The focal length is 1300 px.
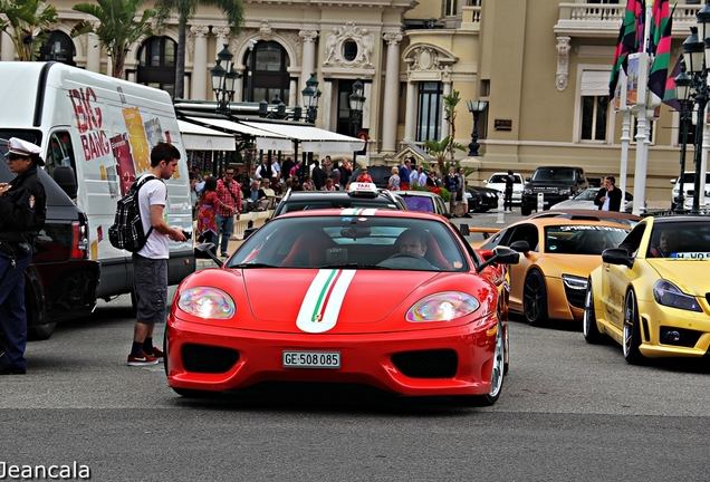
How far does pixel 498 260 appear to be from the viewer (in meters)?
9.41

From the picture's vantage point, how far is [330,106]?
7956 cm

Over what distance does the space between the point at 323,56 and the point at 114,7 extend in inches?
1050

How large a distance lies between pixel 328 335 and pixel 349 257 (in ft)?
5.34

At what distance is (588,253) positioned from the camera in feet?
53.3

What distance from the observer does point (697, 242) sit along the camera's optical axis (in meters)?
12.1

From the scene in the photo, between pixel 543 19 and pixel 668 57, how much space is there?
34.1 meters

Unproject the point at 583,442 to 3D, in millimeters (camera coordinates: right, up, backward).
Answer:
(1245, -1099, -7117)

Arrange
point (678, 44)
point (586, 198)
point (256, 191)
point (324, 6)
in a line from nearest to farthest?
1. point (256, 191)
2. point (586, 198)
3. point (678, 44)
4. point (324, 6)

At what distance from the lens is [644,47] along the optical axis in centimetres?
3406

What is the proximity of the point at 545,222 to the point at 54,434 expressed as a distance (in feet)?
34.7

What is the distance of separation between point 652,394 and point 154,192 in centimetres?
405

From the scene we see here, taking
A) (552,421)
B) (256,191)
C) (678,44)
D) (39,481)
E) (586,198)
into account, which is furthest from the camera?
(678,44)

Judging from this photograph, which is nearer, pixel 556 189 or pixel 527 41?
pixel 556 189

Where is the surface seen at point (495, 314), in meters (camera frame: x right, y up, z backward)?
(0.89, -0.46, -8.27)

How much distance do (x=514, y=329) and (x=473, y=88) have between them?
58.6 meters

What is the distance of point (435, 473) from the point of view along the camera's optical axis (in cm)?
616

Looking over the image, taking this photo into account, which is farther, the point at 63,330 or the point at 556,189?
the point at 556,189

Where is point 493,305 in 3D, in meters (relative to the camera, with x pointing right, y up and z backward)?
(0.89, -0.41, -8.34)

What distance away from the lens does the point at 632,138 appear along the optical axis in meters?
59.8

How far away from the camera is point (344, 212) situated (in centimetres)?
965

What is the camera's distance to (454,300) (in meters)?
8.09

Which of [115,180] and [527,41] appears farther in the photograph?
[527,41]
